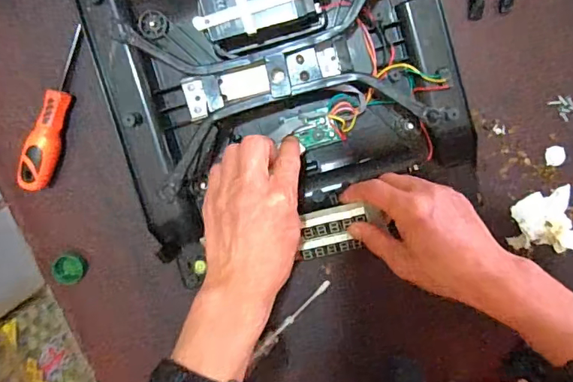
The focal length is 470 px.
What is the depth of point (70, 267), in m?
0.502
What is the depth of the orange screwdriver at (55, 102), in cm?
48.8
